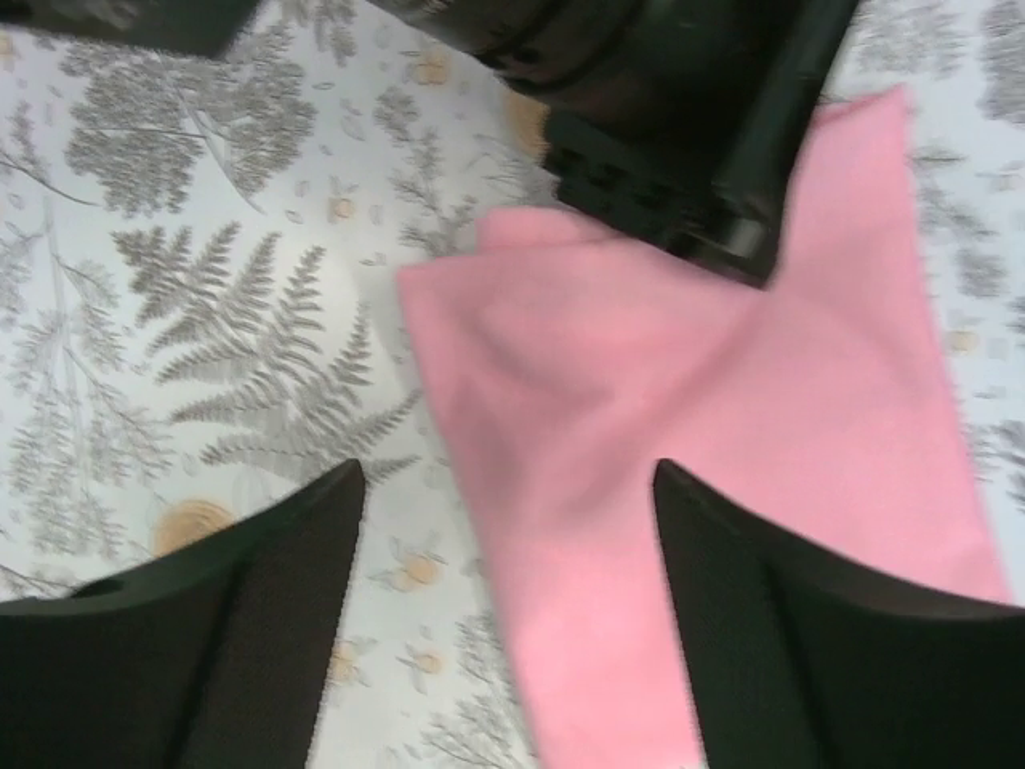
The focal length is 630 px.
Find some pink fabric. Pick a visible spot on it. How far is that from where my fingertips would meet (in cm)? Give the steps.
Where the fingertips would meet: pixel (507, 472), depth: about 14.9 cm
Pink fabric: pixel (582, 356), depth: about 24.5 cm
Ahead = object depth - fingertip depth = 24.5 - 14.9 = 9.6 cm
Right of the fingertips: about 2.8 cm
Down from the fingertips: about -3.3 cm
Straight-line distance = sqrt(ahead^2 + right^2 + down^2) = sqrt(9.6^2 + 2.8^2 + (-3.3)^2) = 10.5 cm
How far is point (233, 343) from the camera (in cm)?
26.6
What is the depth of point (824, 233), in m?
0.243
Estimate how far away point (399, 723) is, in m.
0.279
